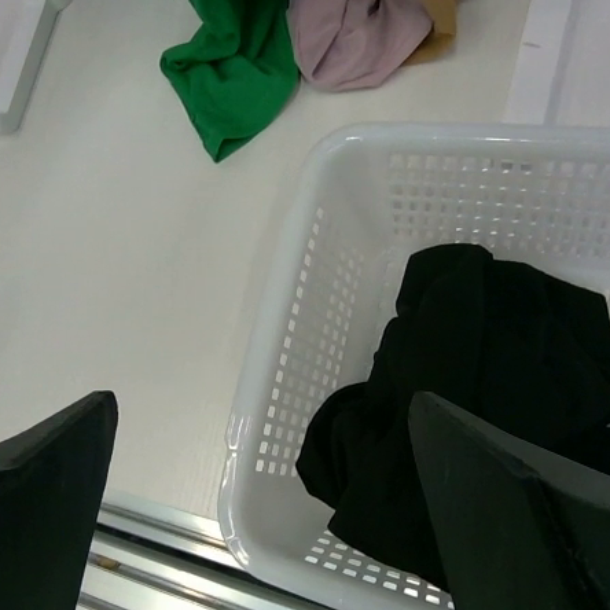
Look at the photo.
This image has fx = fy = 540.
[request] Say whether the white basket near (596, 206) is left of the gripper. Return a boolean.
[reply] false
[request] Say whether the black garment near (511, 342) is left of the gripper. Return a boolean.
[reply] false
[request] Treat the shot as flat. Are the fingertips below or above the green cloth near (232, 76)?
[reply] below
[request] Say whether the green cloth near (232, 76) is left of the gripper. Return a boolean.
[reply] true
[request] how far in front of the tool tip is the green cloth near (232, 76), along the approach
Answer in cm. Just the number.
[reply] 38.6
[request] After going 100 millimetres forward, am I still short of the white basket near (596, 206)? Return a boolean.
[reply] true
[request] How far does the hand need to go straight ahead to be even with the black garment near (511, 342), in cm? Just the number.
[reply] 9.1
